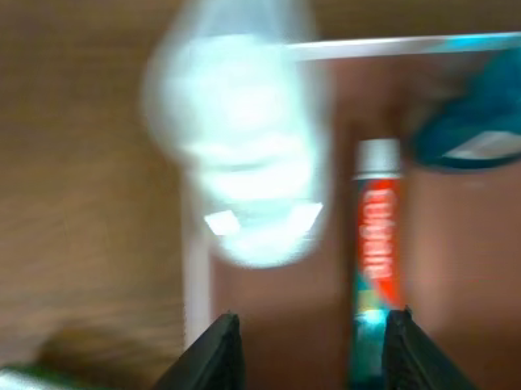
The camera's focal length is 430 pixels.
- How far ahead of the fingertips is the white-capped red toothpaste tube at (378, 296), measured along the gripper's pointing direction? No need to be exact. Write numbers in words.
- Five inches.
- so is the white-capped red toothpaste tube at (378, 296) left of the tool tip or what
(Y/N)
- N.
